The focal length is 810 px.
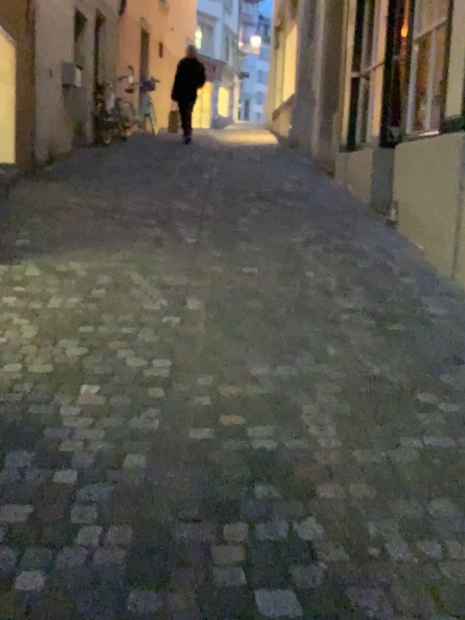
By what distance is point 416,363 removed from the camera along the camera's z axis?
3381mm

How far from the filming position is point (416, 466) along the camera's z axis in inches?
99.3

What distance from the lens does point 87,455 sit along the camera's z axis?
255cm

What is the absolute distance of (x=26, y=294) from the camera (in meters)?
4.26

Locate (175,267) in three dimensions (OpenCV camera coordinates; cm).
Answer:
(-34, -25, 490)

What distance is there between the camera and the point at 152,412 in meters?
2.88

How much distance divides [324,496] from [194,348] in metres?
1.34

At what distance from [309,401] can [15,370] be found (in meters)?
1.15

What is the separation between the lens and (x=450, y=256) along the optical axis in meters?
4.70

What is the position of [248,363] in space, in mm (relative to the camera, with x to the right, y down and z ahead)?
(65, 219, 3399)

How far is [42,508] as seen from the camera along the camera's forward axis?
224 cm

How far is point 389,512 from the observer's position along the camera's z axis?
7.45ft

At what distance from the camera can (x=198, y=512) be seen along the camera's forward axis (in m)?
2.26

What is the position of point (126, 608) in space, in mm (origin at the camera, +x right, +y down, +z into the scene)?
(-236, 656, 1864)
